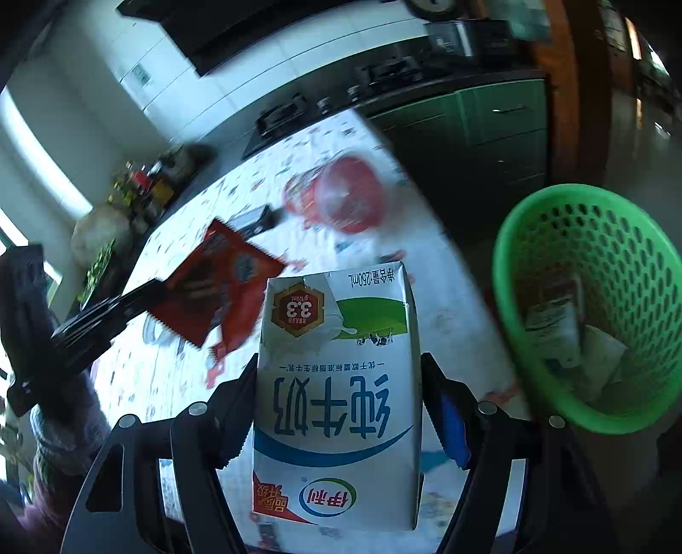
When you look at this picture and think about how far things are from the camera, which would you say is nearer, pixel (386,125) or pixel (124,213)?
Answer:
pixel (386,125)
Do you think pixel (188,385) or pixel (457,291) is closer to the camera?
Answer:
pixel (457,291)
I want the one farther from the camera, pixel (362,188) or pixel (218,97).
Answer:
pixel (218,97)
Check: pixel (422,289) nearer than 10 cm to camera? (yes/no)
Answer:
No
Estimate the true distance between pixel (362,188) and pixel (218,97). In centimetres, please. Number only.
Answer:
115.3
